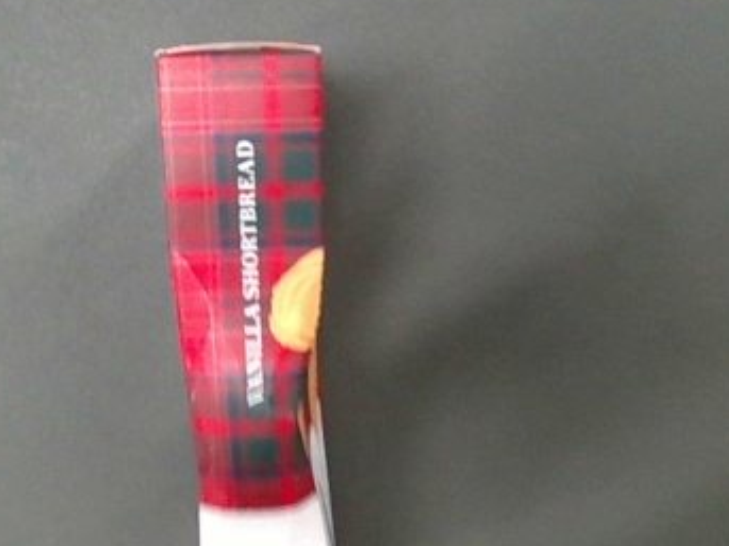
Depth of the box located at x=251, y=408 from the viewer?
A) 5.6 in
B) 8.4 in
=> B) 8.4 in
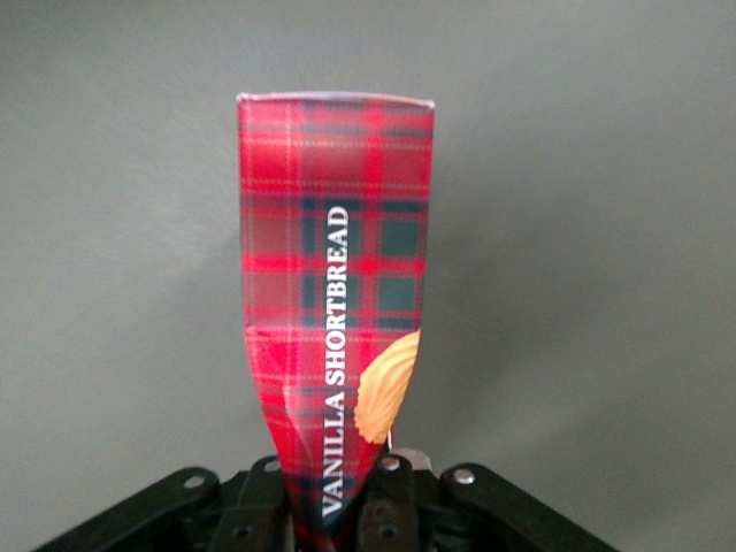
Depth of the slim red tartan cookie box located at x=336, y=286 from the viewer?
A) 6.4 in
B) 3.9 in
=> B) 3.9 in
